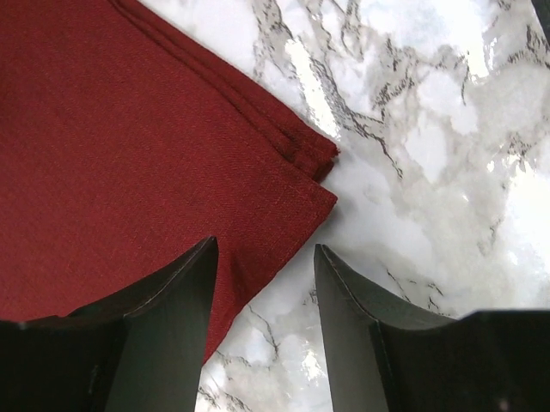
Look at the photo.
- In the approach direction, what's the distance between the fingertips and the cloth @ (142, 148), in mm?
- Roughly 61 millimetres.
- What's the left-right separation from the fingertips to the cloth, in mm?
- 67 millimetres left.
